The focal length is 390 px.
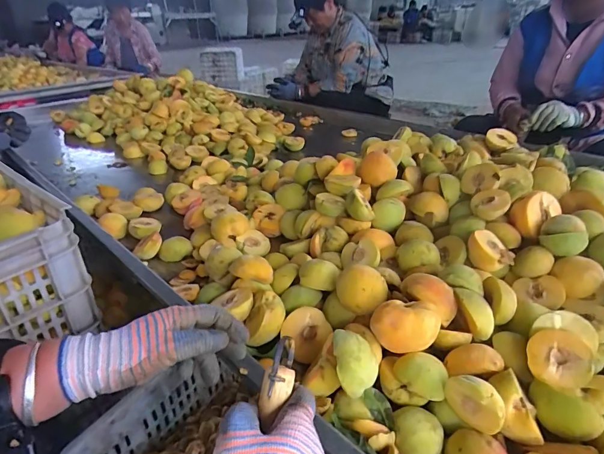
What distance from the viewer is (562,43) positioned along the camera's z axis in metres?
1.396

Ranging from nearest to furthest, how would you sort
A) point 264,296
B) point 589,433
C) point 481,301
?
point 589,433
point 481,301
point 264,296

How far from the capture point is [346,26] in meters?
1.752

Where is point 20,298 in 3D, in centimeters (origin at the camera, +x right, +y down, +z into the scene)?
(-39.1, 10.0, 54.5)

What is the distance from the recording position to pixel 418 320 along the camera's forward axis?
430 mm

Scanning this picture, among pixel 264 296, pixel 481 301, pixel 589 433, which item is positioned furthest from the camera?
pixel 264 296

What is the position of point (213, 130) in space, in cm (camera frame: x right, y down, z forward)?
(-29.1, -31.9, 129.0)

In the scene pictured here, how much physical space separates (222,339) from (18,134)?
115.4 centimetres

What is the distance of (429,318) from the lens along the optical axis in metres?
0.433

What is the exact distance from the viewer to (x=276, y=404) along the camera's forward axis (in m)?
0.292

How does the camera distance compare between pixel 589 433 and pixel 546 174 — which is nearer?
pixel 589 433

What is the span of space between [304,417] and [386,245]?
421 millimetres

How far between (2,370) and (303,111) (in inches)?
59.82

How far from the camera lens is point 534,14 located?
4.860 feet

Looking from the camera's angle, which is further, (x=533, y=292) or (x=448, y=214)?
(x=448, y=214)

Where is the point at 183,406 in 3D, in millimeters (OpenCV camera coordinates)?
(-221, 333, 729)

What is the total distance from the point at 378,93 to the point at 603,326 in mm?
1645

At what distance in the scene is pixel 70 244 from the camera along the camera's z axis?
0.571 metres

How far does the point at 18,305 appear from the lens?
544 millimetres

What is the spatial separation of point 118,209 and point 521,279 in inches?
30.99

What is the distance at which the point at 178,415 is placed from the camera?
2.378ft

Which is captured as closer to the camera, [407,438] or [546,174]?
[407,438]

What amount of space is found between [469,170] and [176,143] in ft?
2.999
